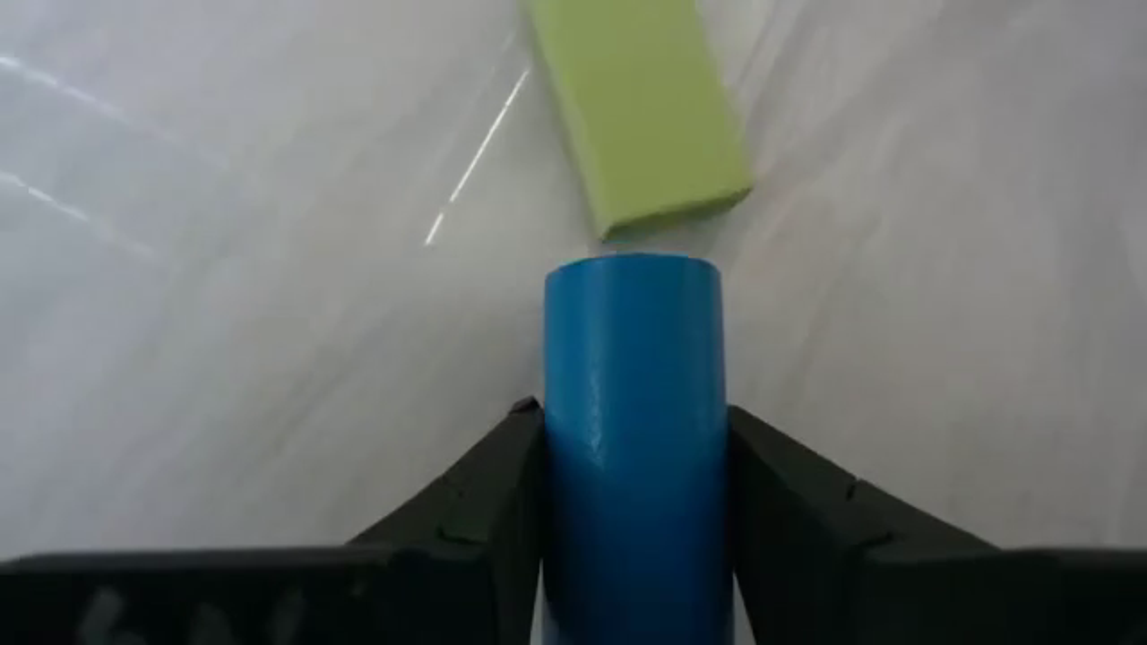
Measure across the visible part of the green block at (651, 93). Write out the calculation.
True size ≈ 3.2 cm
Endpoints: (564, 123), (718, 72)
Apparent size = √((718 − 564)² + (123 − 72)²) = 162 px
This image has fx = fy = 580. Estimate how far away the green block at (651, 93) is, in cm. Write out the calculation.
Distance = focal length × true size / apparent size = 580 × 3.2 / 162 = 11.5 cm
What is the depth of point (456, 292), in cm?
11.7
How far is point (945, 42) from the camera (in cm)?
14.0
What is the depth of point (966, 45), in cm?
14.1
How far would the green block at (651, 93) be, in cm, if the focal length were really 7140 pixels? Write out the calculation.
Distance = focal length × true size / apparent size = 7140 × 3.2 / 162 = 141.0 cm
